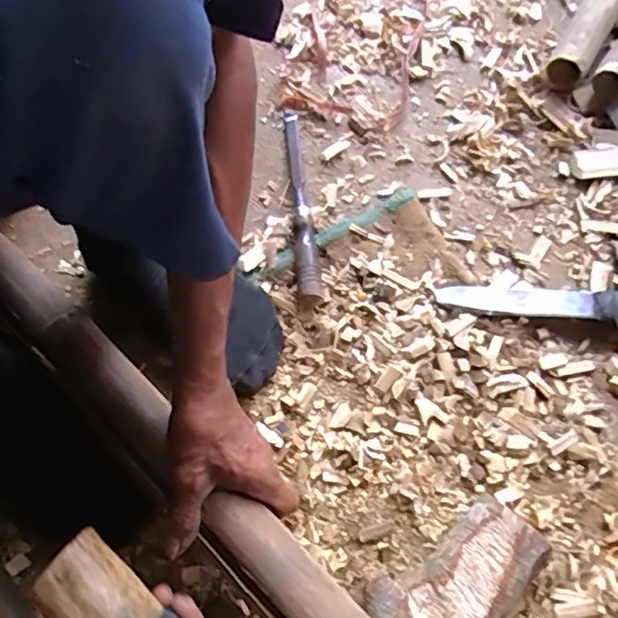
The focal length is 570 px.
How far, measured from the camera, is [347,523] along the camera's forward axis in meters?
0.524

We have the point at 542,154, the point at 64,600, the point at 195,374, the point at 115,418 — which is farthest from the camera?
the point at 542,154

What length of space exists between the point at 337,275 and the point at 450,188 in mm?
169

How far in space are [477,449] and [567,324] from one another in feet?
0.528

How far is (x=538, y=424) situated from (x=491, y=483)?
0.074 m

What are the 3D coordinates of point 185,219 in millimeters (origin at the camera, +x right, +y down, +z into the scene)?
(-64, -46, 296)

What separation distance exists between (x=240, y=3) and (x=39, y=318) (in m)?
0.362

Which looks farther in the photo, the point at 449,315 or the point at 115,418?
the point at 449,315

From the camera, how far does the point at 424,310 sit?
0.584 metres

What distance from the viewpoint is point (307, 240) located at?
593 millimetres

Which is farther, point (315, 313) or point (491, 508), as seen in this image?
point (315, 313)

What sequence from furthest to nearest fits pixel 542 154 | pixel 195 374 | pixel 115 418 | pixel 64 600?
pixel 542 154, pixel 115 418, pixel 195 374, pixel 64 600

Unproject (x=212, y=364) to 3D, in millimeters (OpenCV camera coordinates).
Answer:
(-72, 41, 429)

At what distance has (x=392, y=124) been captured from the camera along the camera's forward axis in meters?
0.667

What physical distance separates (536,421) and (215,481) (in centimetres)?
30.7

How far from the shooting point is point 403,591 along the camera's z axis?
465mm

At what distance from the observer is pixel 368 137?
0.660 m

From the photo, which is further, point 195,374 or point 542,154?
point 542,154

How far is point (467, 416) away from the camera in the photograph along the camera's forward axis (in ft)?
1.797

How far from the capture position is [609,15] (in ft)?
2.168

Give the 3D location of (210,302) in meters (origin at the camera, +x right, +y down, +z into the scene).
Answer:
(-0.071, -0.005, 0.414)

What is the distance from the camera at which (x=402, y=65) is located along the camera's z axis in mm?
688

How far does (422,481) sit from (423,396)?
7.9 cm
